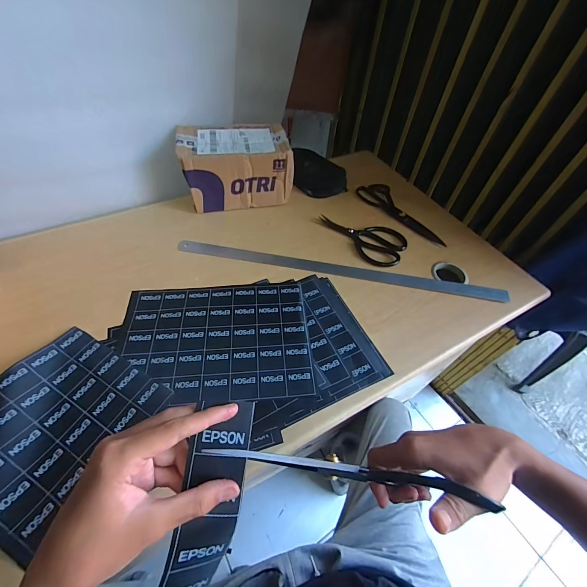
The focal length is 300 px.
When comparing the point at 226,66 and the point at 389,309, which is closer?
the point at 389,309

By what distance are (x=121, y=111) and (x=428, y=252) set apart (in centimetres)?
72.3

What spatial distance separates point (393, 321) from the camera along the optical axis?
51.0 cm

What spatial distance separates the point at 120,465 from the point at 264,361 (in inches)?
10.68

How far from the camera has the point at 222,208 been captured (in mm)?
660

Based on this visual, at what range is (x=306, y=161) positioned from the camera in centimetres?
76.2

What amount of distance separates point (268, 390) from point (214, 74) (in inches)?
28.72

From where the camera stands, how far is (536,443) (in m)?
1.111

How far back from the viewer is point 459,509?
8.26 inches

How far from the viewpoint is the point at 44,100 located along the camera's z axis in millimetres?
546

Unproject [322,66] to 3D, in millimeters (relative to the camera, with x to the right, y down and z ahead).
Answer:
(75, -580, 764)

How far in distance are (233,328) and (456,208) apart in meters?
0.723

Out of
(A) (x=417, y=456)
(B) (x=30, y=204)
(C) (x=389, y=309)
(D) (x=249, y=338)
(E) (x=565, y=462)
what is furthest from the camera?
(E) (x=565, y=462)

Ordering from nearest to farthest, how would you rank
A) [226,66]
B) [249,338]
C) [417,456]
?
[417,456] → [249,338] → [226,66]

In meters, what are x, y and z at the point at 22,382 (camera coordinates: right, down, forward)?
(-0.364, 0.119, 0.402)

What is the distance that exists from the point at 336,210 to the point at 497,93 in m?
0.440

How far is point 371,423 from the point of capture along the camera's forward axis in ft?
2.223

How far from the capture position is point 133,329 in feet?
1.555

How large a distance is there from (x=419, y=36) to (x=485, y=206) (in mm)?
455

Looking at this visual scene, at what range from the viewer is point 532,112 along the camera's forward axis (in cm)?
62.6

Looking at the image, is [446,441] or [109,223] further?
[109,223]

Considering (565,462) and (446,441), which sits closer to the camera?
(446,441)

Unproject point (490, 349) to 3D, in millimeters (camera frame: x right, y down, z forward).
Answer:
(606, 173, 920)
